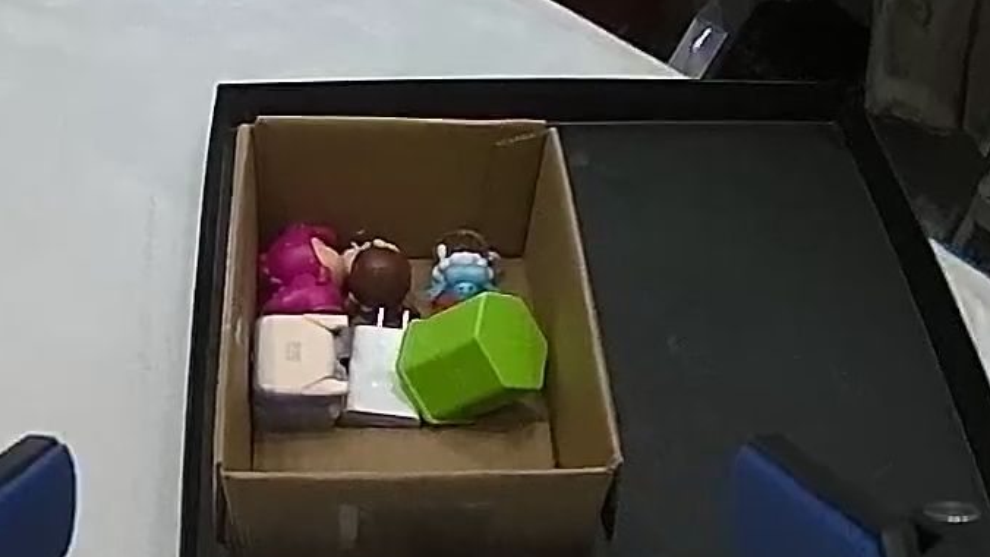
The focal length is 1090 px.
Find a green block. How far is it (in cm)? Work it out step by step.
Position in the image: (472, 359)
Endpoints: (404, 386), (541, 329)
Apparent size = sqrt((541 - 404)^2 + (386 - 329)^2) = 148 px
Physical size: about 6.4 cm
Depth = focal length * physical size / apparent size = 1090 * 6.4 / 148 = 47.1 cm
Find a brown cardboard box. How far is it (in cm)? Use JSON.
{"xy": [421, 510], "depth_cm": 38.1}
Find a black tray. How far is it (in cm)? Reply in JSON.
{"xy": [772, 327], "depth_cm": 54.2}
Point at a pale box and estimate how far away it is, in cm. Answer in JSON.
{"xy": [296, 371], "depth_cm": 45.3}
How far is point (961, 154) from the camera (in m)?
1.069
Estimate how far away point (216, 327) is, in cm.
51.6
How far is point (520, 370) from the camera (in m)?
0.453
